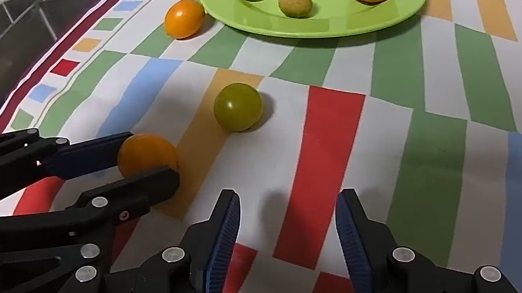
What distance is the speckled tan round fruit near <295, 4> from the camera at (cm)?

Estimated at 23 cm.

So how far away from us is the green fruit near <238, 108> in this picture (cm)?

I'd say 17 cm.

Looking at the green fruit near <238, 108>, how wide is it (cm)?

Maybe 3 cm.

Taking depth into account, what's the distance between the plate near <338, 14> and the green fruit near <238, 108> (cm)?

13 cm or so.

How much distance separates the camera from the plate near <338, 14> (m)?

Approximately 0.24 m.

